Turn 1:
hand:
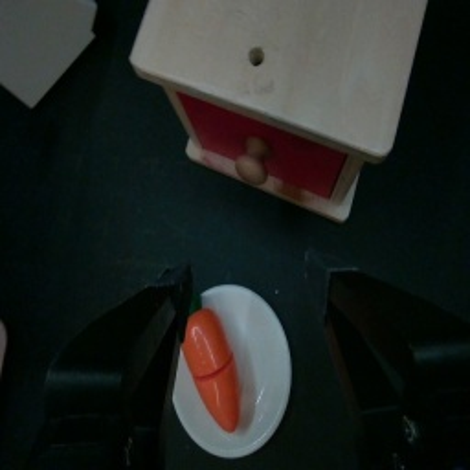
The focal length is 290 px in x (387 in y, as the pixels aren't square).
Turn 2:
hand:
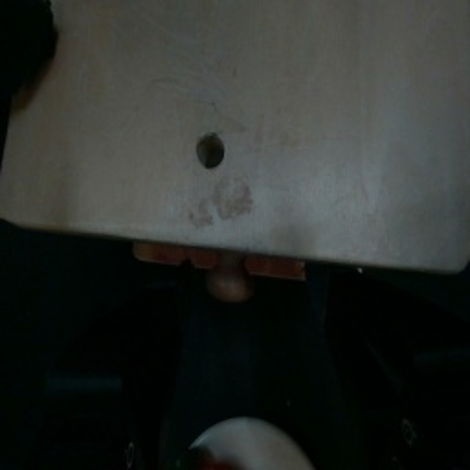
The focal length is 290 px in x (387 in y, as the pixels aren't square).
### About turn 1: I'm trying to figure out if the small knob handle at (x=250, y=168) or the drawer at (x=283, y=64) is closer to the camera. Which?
The drawer

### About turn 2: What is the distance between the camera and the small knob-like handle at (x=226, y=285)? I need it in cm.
13.6 cm

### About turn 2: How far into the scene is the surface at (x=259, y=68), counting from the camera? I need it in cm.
9.5 cm

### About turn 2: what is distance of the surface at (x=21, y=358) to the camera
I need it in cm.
21.8 cm

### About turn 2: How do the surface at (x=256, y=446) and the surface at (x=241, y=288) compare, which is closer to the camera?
The surface at (x=241, y=288)

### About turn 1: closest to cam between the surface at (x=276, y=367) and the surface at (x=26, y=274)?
The surface at (x=276, y=367)

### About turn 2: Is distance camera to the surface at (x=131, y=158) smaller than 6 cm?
No

